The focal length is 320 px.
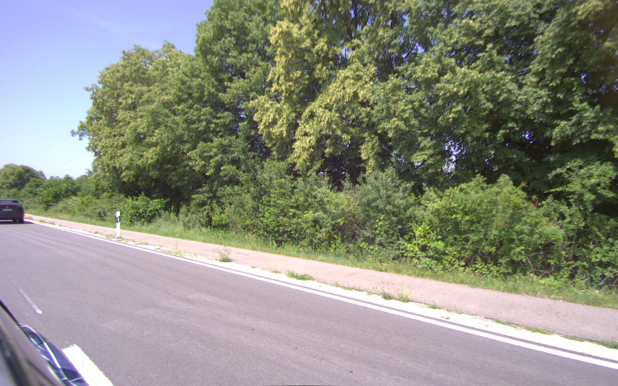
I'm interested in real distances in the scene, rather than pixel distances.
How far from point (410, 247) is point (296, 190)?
4581 millimetres

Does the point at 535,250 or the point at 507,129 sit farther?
the point at 507,129

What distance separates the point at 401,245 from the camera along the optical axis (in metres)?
9.58

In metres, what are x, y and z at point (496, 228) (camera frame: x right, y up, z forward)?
(4.70, -0.87, 7.83)

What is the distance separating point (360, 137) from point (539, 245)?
6.93 m

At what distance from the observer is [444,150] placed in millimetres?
9401

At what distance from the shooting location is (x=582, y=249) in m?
7.10

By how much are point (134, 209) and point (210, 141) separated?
28.8 feet

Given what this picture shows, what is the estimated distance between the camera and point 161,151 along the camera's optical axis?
21913mm

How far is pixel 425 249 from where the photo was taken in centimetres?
924

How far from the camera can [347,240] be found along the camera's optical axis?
11546 mm

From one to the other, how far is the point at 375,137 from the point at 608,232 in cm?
707

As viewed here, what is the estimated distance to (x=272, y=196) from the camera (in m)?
12.6

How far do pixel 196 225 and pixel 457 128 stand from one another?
503 inches

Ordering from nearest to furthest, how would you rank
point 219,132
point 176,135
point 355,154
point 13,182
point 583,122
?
1. point 583,122
2. point 355,154
3. point 219,132
4. point 176,135
5. point 13,182

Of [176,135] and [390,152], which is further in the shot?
[176,135]

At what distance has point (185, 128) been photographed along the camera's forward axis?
57.2 feet

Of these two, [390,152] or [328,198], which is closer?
[328,198]

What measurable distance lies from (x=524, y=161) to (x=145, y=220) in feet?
74.4

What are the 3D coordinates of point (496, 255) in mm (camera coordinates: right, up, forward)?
(4797, -1549, 8009)

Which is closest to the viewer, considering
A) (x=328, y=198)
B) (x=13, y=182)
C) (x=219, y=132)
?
(x=328, y=198)

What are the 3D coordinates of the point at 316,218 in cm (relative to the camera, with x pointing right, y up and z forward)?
(41, -90, 1112)

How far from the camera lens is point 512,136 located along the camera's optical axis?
878 cm
